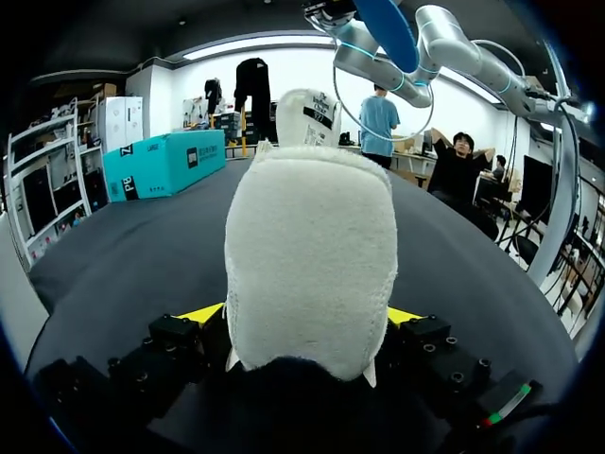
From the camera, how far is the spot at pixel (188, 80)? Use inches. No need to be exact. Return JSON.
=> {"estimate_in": 97}
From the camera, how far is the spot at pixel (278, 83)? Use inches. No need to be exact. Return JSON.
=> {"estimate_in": 99}
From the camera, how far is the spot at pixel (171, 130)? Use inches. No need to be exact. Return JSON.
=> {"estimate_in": 112}
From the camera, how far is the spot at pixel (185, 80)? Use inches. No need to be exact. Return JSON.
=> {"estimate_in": 97}
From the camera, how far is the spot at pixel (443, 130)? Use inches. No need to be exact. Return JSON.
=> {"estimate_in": 103}
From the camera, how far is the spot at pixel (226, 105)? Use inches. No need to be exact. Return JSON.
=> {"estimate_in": 106}
